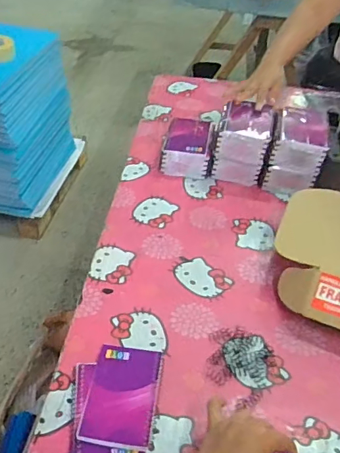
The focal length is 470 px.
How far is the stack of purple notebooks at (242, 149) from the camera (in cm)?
90.4
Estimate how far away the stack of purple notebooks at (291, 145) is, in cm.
89.5
